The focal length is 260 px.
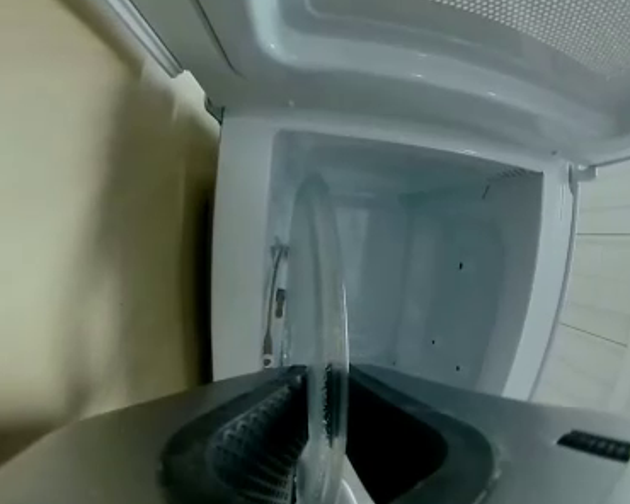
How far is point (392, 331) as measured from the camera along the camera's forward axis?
402mm

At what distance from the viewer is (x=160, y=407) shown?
0.250ft

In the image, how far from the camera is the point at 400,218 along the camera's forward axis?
369mm

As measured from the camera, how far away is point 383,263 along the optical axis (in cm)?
38.3

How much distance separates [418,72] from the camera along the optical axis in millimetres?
111
